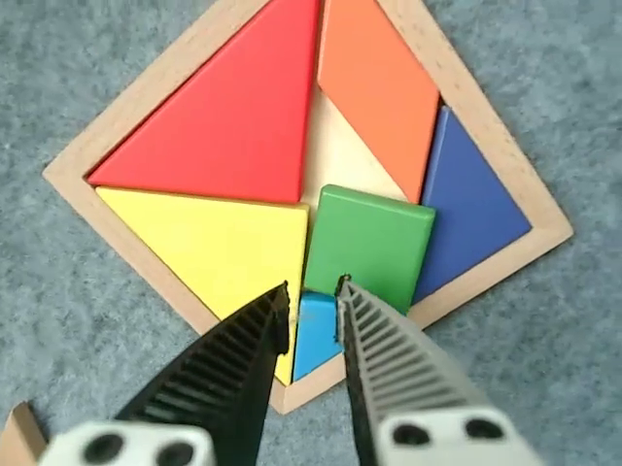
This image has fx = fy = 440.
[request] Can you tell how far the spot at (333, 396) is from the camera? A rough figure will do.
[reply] The spot at (333, 396) sits about 172 mm away.
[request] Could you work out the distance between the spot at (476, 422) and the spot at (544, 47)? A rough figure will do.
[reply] Roughly 106 mm.
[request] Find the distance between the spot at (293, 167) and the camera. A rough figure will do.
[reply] Roughly 133 mm.
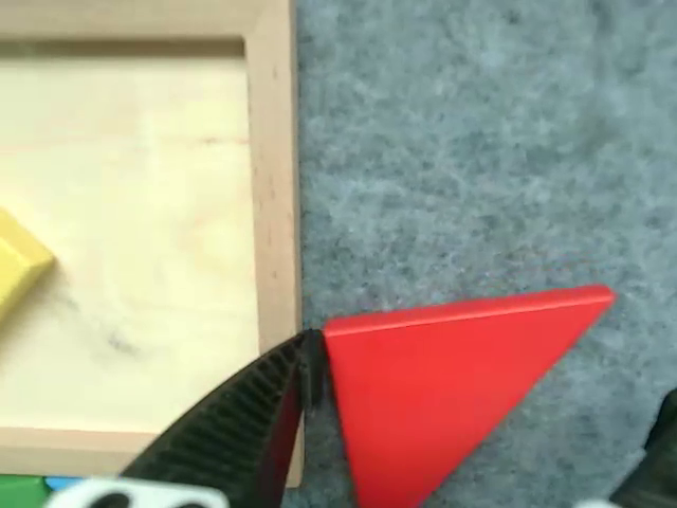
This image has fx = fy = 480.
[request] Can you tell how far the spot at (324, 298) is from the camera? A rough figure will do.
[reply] The spot at (324, 298) sits about 124 mm away.
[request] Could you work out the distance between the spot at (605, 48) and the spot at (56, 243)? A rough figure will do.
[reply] Roughly 138 mm.
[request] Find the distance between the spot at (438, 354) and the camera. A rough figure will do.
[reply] Roughly 113 mm.
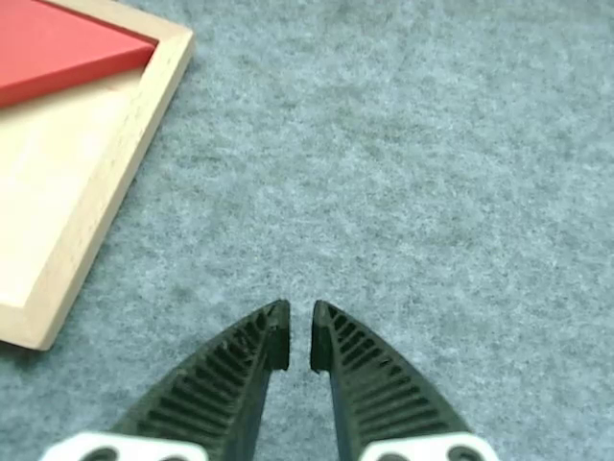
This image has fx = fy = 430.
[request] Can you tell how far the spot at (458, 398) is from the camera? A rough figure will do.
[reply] The spot at (458, 398) sits about 147 mm away.
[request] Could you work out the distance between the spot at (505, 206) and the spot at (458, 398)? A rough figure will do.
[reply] Roughly 75 mm.
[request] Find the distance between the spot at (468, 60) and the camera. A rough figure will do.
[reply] Roughly 189 mm.
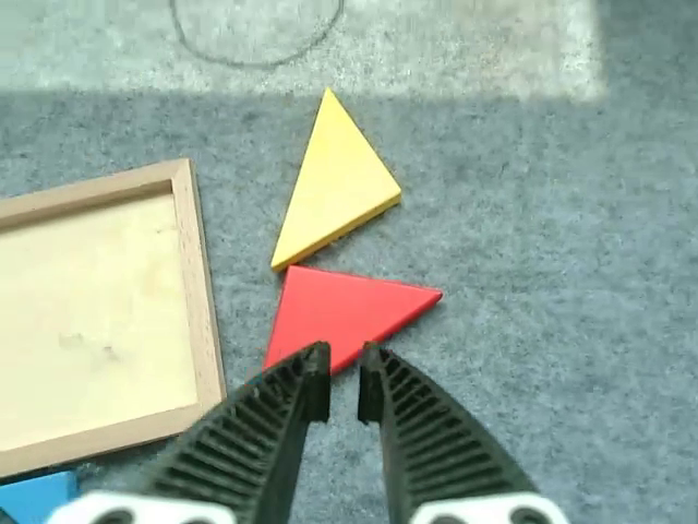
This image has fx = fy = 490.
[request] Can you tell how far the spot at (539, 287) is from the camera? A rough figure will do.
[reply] The spot at (539, 287) sits about 208 mm away.
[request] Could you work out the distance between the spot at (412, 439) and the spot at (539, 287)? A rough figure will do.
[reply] Roughly 135 mm.
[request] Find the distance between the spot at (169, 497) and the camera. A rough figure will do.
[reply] Roughly 76 mm.
